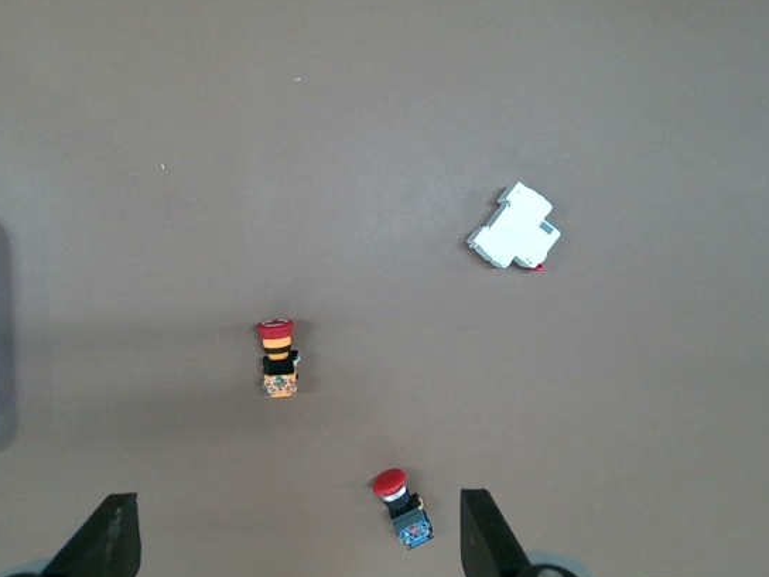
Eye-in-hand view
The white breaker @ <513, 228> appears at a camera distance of 54.1 centimeters.
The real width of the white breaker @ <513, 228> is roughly 6.9 centimeters.
